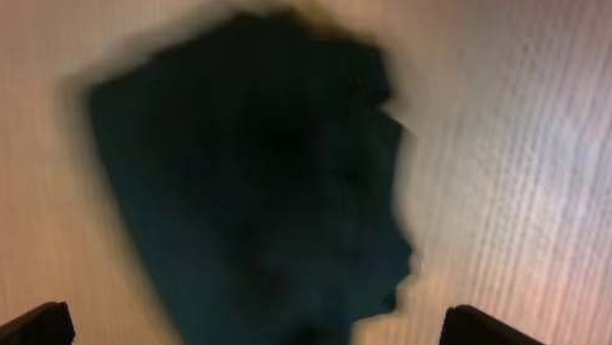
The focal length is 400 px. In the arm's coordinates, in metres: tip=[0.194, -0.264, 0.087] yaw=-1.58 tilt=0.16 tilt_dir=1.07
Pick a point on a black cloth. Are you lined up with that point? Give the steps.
Black cloth: at (248, 137)
Spot straight below the gripper: (284, 193)
Gap right in the picture ≈ -0.017 m
Gap up in the picture ≈ 0.022 m
Picture right, in the arm's axes = (cos(yaw), sin(yaw)) = (cos(-1.58), sin(-1.58)) = (-0.009, -1.000)
Picture up, in the arm's axes = (-sin(yaw), cos(yaw)) = (1.000, -0.009)
Move = gap right × picture right + gap up × picture up = -0.017 × (-0.009, -1.000) + 0.022 × (1.000, -0.009) = (0.022, 0.017) m
Target = tip + move = (0.194, -0.264) + (0.022, 0.017) = (0.216, -0.247) m
Distance to move = √(0.022² + 0.017²) = 0.028 m
Lined up (within 0.02 m)? 0.028 ≥ 0.02, so no
